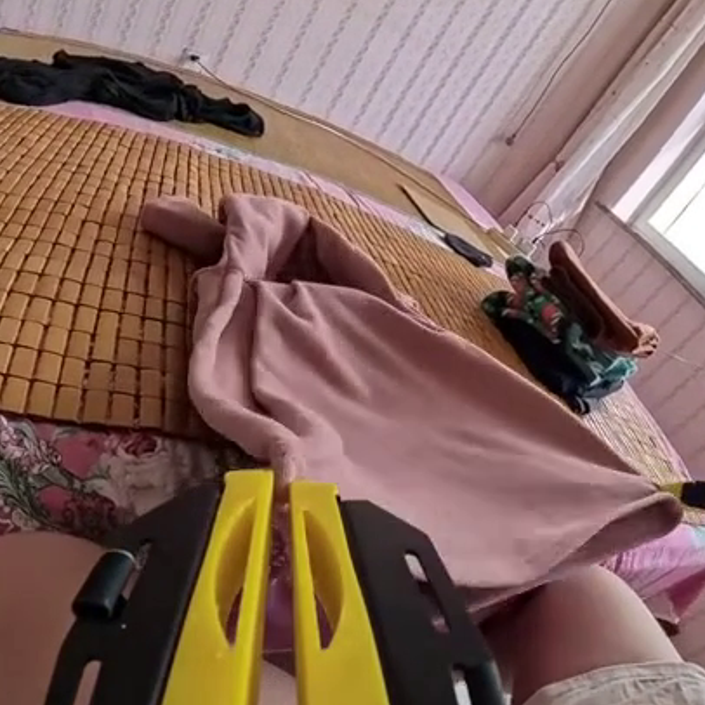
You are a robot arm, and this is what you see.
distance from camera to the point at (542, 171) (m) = 2.53
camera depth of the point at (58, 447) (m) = 0.34
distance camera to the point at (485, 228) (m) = 1.96
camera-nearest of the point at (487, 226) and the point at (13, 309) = point at (13, 309)
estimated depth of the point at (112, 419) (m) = 0.38
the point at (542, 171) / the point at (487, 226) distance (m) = 0.86
